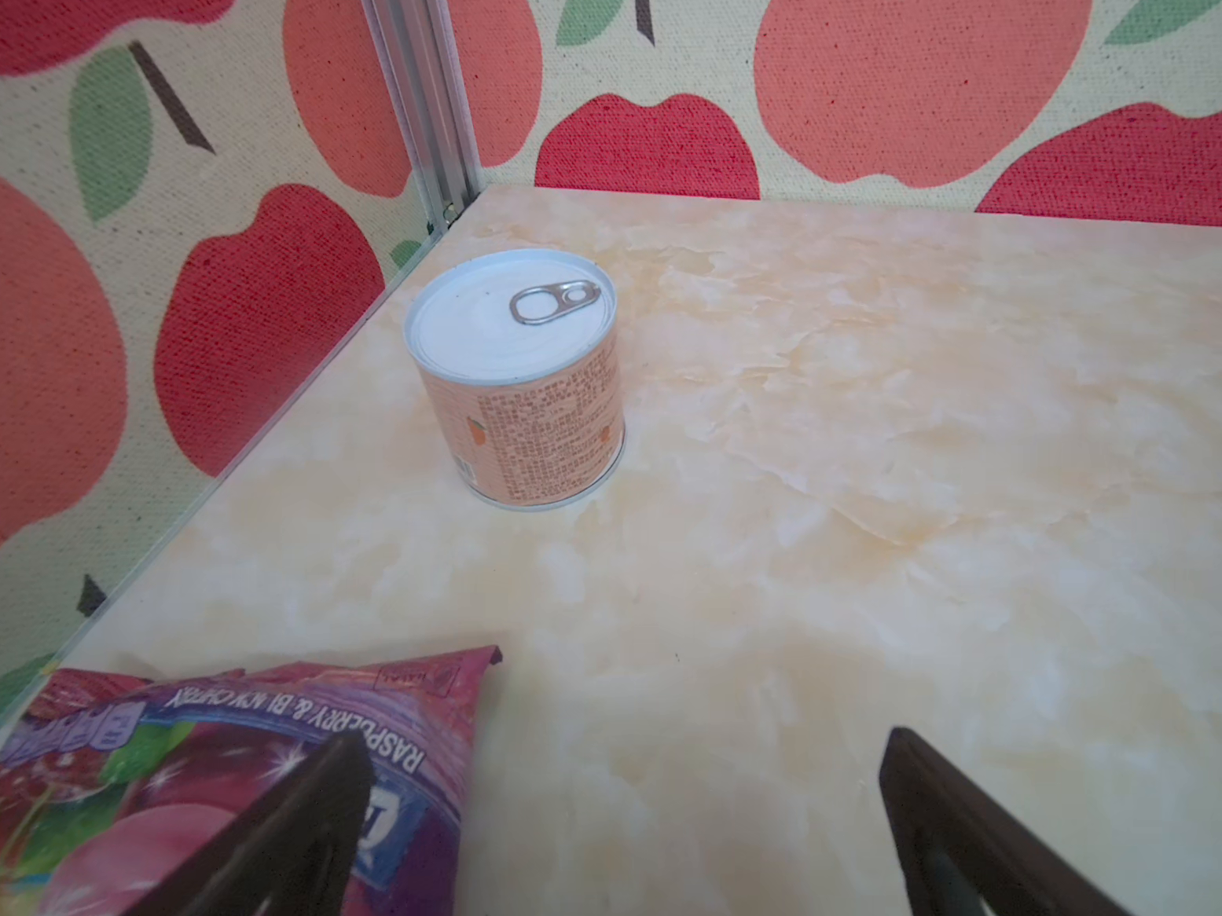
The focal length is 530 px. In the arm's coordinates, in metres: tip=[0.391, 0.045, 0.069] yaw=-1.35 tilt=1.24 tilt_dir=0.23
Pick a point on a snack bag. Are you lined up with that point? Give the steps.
Snack bag: pixel (125, 758)
Spot straight below the gripper: (634, 825)
Gap right in the image ≈ -0.126 m
Gap up in the image ≈ 0.010 m
Image right, in the arm's axes = (cos(yaw), sin(yaw)) = (cos(-1.35), sin(-1.35)) = (0.219, -0.976)
Image up, in the arm's axes = (-sin(yaw), cos(yaw)) = (0.976, 0.219)
Move = gap right × image right + gap up × image up = -0.126 × (0.219, -0.976) + 0.010 × (0.976, 0.219) = (-0.018, 0.125) m
Target = tip + move = (0.391, 0.045) + (-0.018, 0.125) = (0.373, 0.170) m
Distance to move = √((-0.018)² + 0.125²) = 0.126 m
Lined up (within 0.02 m)? 0.126 ≥ 0.02, so no
